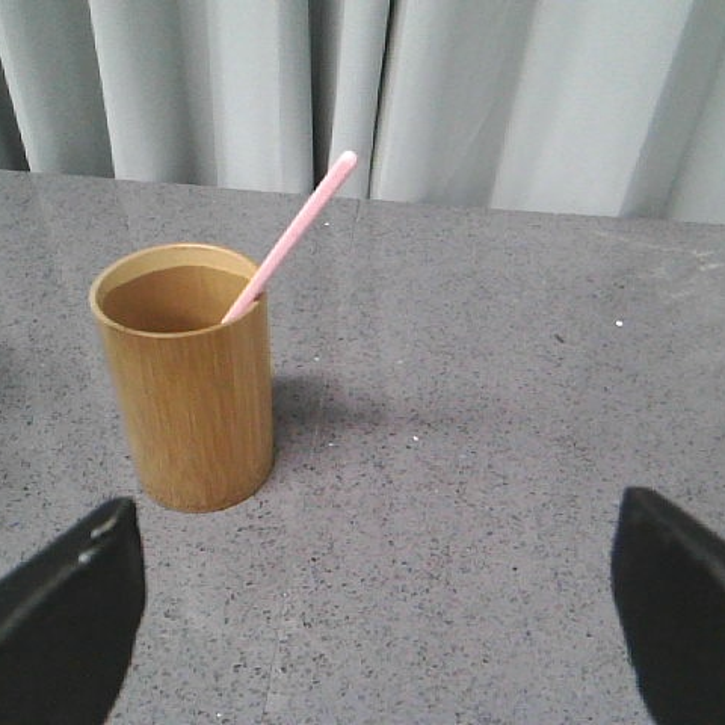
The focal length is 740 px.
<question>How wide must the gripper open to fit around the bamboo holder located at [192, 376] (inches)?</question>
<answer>3.0</answer>
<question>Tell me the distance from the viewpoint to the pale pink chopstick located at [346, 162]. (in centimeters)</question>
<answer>30.1</answer>
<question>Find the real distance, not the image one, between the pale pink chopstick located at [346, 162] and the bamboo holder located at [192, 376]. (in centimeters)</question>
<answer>12.5</answer>
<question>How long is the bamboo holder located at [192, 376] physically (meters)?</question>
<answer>0.145</answer>
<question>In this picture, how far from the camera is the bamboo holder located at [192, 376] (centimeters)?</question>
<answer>34.9</answer>
